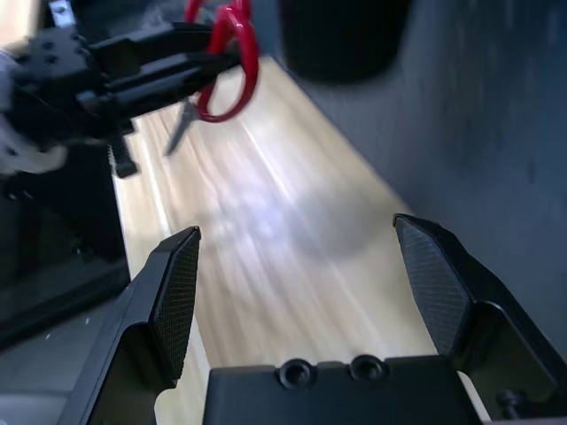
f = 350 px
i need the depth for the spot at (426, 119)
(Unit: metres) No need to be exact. 0.28 m
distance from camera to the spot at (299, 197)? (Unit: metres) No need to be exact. 0.42 m
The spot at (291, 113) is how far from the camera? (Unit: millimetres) 502 mm
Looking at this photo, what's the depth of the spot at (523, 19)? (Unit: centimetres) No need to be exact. 18 cm
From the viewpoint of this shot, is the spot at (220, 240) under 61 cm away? Yes
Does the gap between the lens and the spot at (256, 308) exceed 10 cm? Yes
